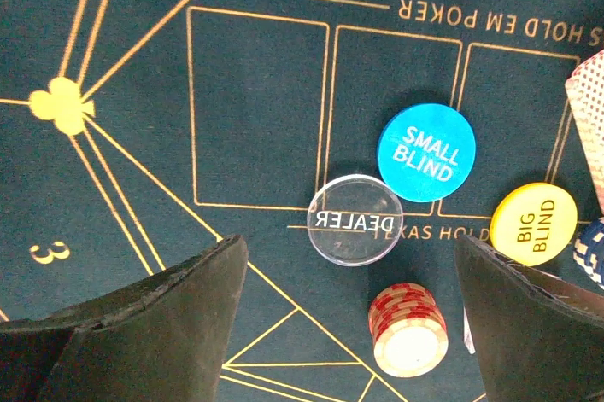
Is the fingertip distance to the blue chip @ x=426, y=145 shorter than 30 mm? (yes/no)

no

From fingertips to the yellow chip @ x=532, y=227, what's the distance?

The straight-line distance between the gripper tips and the yellow chip @ x=532, y=227 is 118 mm.

